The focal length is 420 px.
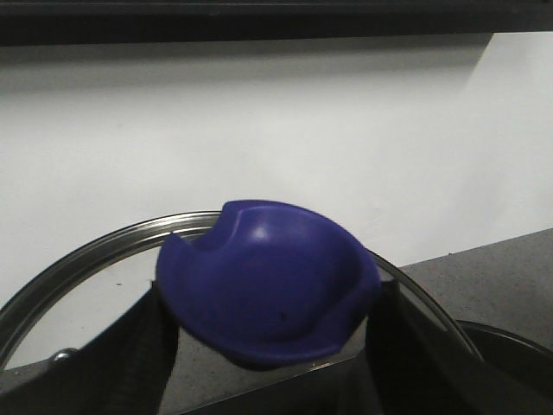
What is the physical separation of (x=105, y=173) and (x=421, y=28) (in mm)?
270

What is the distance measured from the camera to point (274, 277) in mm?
123

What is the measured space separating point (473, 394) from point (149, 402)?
0.071m

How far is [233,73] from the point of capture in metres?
0.348

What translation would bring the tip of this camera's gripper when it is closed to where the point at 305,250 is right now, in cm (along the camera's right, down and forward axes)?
(0.9, -1.5, 1.3)

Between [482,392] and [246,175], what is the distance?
1.096 feet

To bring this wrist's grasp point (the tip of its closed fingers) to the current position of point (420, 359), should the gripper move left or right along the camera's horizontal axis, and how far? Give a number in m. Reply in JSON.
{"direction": "right", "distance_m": 0.034}

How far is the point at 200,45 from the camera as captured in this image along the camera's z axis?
32.7 centimetres

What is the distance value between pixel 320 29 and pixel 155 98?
0.446 ft

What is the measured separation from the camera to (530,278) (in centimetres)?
54.9

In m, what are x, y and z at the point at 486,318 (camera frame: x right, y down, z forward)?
(0.238, 0.145, 0.488)

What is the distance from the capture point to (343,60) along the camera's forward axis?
0.382 m

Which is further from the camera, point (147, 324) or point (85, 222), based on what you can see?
point (85, 222)

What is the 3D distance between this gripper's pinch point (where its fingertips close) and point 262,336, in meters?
0.009

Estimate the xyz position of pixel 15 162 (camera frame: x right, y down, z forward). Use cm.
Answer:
(-19.2, -2.1, 31.5)

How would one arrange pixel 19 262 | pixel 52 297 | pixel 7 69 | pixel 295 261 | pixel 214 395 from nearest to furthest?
1. pixel 295 261
2. pixel 52 297
3. pixel 7 69
4. pixel 19 262
5. pixel 214 395

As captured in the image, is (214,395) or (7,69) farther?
(214,395)

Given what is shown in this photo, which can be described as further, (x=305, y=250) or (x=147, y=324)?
(x=305, y=250)

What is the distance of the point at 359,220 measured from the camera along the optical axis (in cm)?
48.8

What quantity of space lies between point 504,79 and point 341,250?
43.4 cm

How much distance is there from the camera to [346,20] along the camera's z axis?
0.963 ft

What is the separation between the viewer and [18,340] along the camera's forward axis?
0.465ft

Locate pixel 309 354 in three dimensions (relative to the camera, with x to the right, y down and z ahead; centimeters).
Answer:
(0.7, 3.7, 9.7)

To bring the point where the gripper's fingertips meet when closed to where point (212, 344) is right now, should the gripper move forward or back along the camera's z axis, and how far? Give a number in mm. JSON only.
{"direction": "back", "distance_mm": 18}

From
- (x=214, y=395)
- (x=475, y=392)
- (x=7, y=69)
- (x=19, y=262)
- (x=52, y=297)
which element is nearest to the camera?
(x=475, y=392)

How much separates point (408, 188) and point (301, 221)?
0.388m

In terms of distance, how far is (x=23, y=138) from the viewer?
12.18 inches
